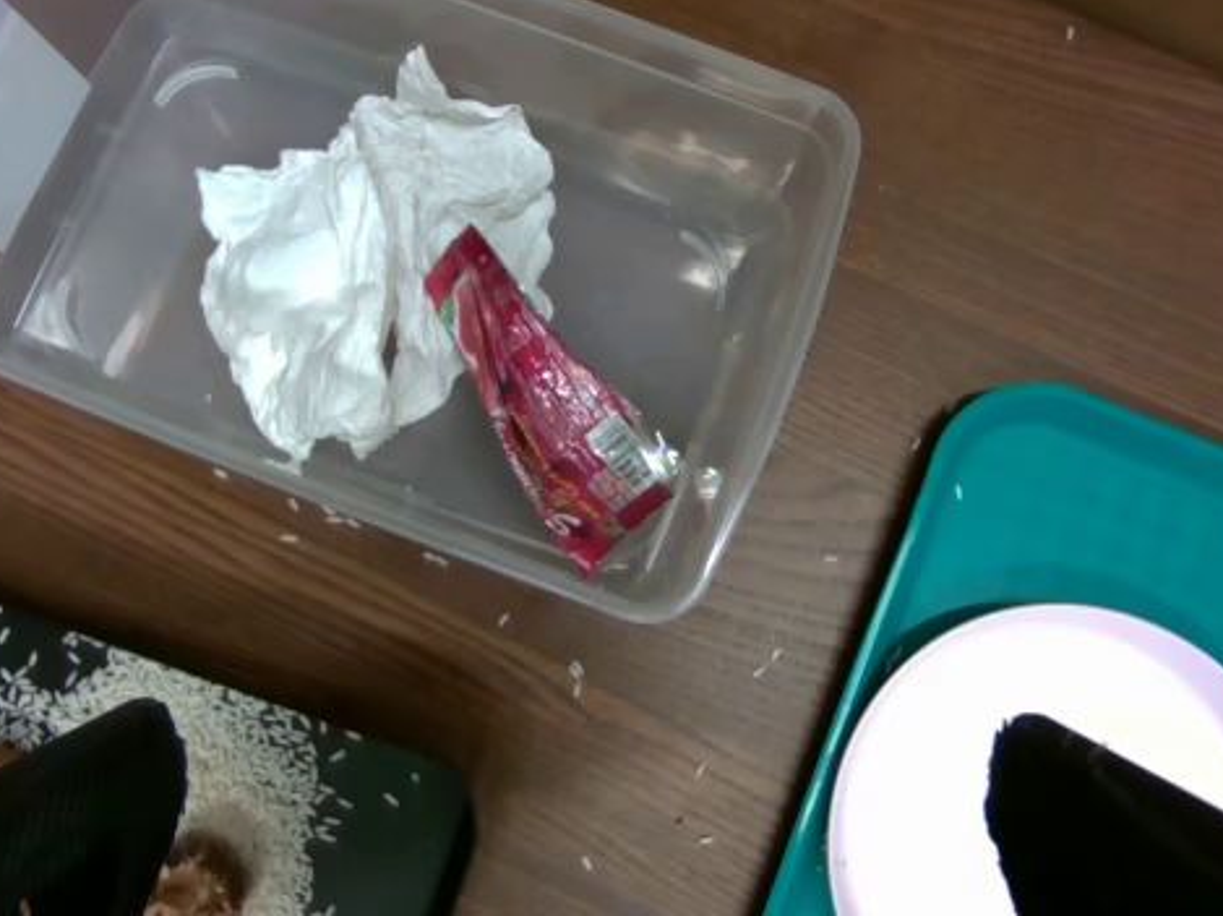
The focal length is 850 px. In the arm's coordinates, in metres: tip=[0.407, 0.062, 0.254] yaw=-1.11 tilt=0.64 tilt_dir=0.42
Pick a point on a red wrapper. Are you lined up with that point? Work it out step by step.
Red wrapper: pixel (595, 471)
Spot straight below the gripper: (569, 648)
Error right in the image ~ 0.010 m
Error up in the image ~ 0.071 m
Image right, in the arm's axes = (cos(yaw), sin(yaw)) = (cos(-1.11), sin(-1.11)) = (0.445, -0.896)
Image up, in the arm's axes = (-sin(yaw), cos(yaw)) = (0.896, 0.445)
Move = error right * image right + error up * image up = 0.010 * (0.445, -0.896) + 0.071 * (0.896, 0.445) = (0.068, 0.023) m
Target = tip + move = (0.407, 0.062) + (0.068, 0.023) = (0.475, 0.085) m
Length of the move = sqrt(0.068**2 + 0.023**2) = 0.072 m
Lined up (within 0.02 m)? 0.072 >= 0.02, so no
